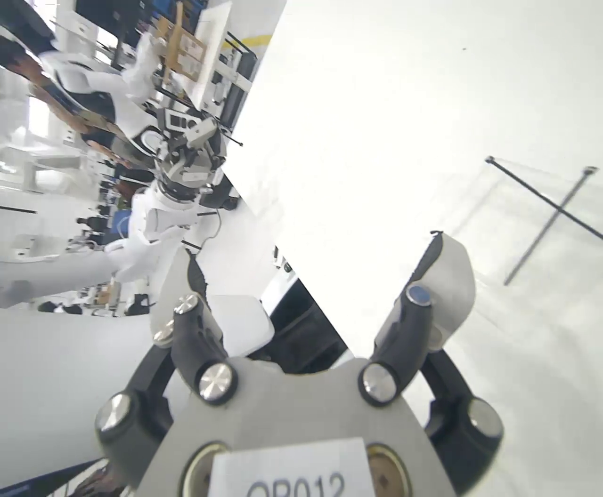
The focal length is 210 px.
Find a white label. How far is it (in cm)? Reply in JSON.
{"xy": [333, 468], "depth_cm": 4.4}
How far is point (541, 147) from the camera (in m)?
0.182
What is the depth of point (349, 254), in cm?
30.1
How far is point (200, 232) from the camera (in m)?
2.752
